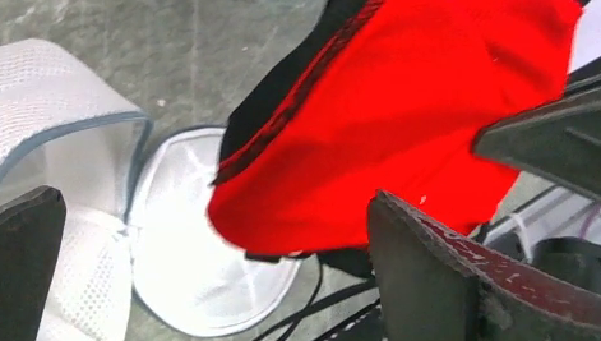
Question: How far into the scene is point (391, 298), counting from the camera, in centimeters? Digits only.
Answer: 13.1

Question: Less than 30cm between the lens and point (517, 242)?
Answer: No.

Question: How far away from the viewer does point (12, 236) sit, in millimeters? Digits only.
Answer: 110

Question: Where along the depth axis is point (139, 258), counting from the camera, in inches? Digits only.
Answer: 15.1

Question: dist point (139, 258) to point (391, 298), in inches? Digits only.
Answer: 11.4

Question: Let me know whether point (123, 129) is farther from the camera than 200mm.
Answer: Yes.

